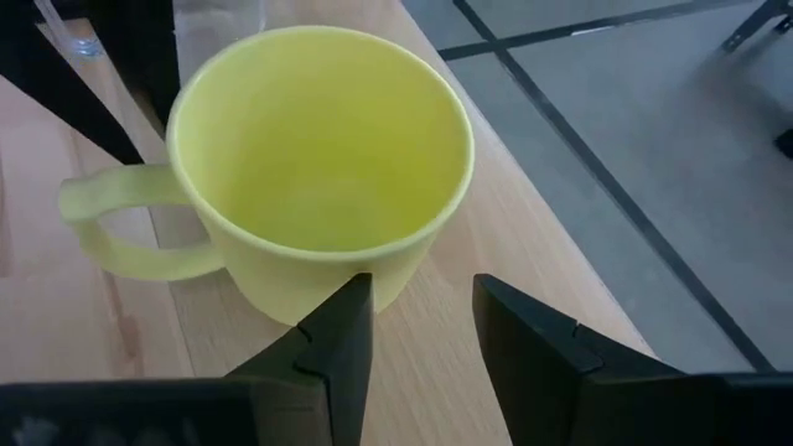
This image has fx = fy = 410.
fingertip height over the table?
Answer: 8.0 cm
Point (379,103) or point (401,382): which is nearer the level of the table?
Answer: point (401,382)
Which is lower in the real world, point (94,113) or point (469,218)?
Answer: point (469,218)
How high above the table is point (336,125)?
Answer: 5.8 cm
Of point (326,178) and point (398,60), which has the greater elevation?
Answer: point (398,60)
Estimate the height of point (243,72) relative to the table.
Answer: 8.4 cm
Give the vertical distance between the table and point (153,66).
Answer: 10.0 cm
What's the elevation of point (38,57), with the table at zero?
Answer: 11.1 cm
